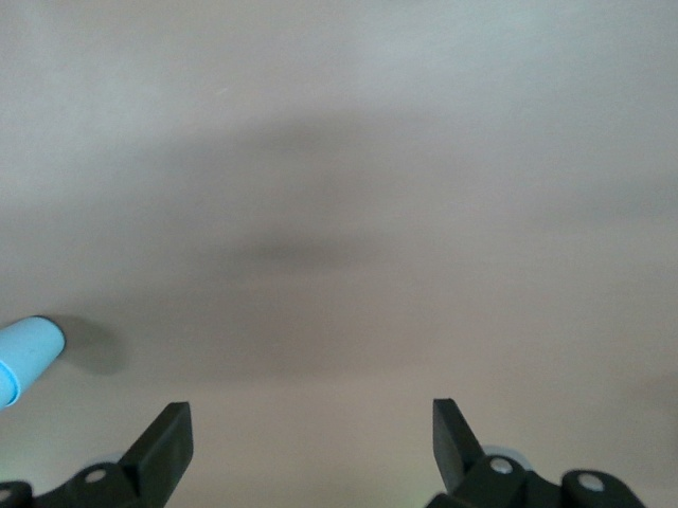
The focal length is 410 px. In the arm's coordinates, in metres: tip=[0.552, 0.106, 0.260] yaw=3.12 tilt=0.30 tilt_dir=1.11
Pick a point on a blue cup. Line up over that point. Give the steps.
Blue cup: at (25, 360)
Spot straight below the gripper: (361, 215)
Offset right in the image: about -0.355 m
Offset up in the image: about -0.148 m
Image right, in the arm's axes = (cos(yaw), sin(yaw)) = (cos(3.12), sin(3.12)) = (-1.000, 0.022)
Image up, in the arm's axes = (-sin(yaw), cos(yaw)) = (-0.022, -1.000)
Move = offset right * image right + offset up * image up = -0.355 * (-1.000, 0.022) + (-0.148) * (-0.022, -1.000) = (0.358, 0.140) m
Goal = tip + move = (0.552, 0.106) + (0.358, 0.140) = (0.910, 0.246) m
Distance to move = sqrt(0.358^2 + 0.140^2) = 0.384 m
Already lined up (within 0.02 m)? 0.384 >= 0.02, so no
